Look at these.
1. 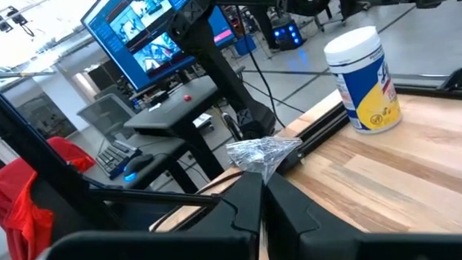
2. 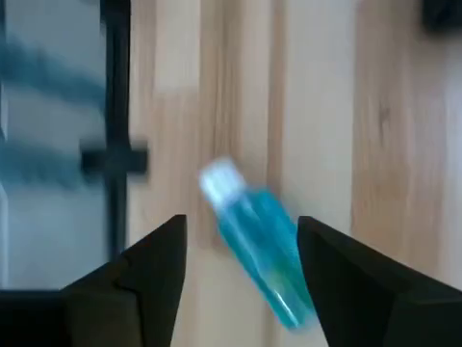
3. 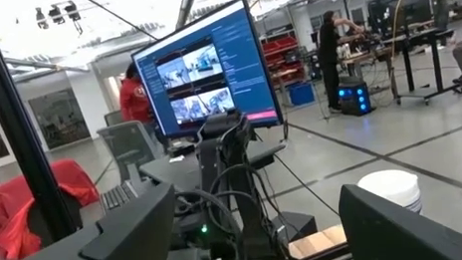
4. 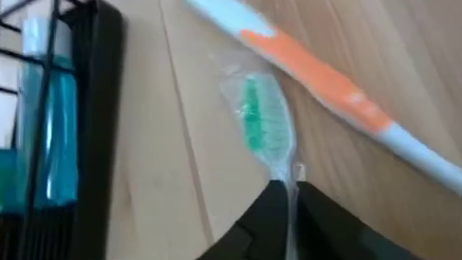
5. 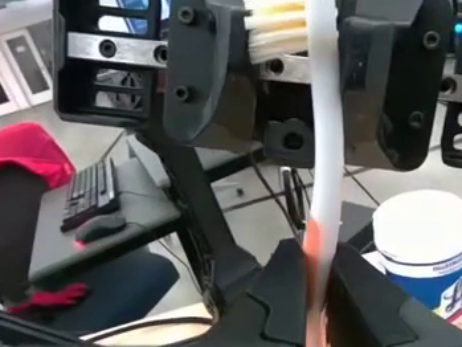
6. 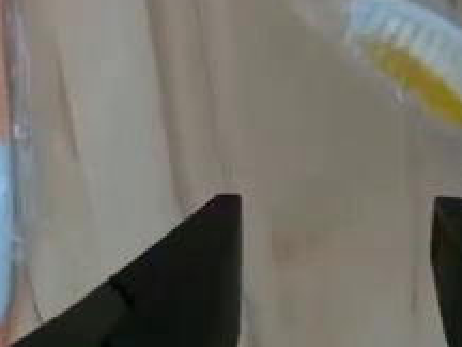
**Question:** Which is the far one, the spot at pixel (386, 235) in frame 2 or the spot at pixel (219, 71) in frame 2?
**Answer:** spot at pixel (219, 71) in frame 2

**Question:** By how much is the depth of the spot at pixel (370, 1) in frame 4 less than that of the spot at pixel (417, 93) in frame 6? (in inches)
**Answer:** 1.4

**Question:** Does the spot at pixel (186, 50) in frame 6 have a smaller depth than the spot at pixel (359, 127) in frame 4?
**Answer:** no

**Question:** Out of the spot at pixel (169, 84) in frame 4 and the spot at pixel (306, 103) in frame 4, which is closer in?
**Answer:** spot at pixel (306, 103) in frame 4

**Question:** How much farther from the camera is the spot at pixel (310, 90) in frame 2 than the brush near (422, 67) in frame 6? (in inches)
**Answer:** 1.5

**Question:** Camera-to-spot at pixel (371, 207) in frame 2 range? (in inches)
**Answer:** 6.2

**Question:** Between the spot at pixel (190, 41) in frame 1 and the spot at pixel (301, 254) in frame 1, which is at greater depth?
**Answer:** spot at pixel (190, 41) in frame 1

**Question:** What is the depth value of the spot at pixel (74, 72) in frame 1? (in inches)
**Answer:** 187.2

